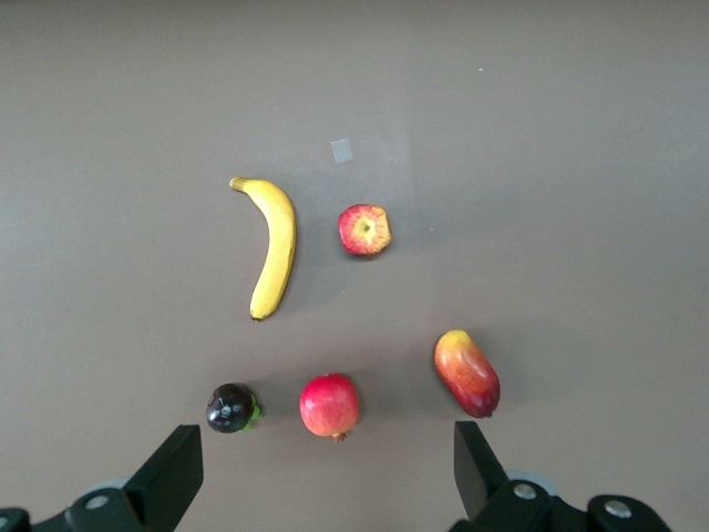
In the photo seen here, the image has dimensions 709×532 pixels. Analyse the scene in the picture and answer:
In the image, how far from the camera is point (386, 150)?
57.5cm

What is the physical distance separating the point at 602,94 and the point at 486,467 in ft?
2.004

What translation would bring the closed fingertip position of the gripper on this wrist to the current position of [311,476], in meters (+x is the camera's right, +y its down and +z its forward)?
(-0.055, 0.228, 0.440)

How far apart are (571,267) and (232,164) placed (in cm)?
48.1

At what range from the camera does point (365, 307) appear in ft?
1.933

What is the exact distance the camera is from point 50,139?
0.570 m

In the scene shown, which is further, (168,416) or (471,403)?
(168,416)

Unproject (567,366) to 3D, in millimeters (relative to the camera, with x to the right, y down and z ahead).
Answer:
(293, 133, 596)

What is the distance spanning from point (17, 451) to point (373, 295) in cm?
54.7

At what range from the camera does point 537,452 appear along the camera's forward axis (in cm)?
60.4

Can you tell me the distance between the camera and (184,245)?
58.2 centimetres

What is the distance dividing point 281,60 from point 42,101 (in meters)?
0.324

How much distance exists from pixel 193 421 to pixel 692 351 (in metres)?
0.706

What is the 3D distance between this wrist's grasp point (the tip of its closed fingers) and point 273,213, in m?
0.422

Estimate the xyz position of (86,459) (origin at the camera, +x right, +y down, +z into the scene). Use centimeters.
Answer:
(-38.3, 26.6, 60.1)

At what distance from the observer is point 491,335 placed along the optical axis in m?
0.592

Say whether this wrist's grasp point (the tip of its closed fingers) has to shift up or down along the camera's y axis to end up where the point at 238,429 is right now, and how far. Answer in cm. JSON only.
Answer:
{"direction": "down", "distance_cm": 14.4}

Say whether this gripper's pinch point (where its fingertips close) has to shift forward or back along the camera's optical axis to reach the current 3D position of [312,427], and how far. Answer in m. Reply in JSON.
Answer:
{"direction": "forward", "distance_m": 0.373}

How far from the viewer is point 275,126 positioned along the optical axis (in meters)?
0.572

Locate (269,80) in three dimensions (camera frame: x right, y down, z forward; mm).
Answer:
(-117, -253, 567)

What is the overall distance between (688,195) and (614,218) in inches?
4.18

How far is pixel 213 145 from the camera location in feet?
1.879

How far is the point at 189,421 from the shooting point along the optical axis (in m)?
0.598

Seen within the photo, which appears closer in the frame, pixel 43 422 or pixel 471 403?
pixel 471 403
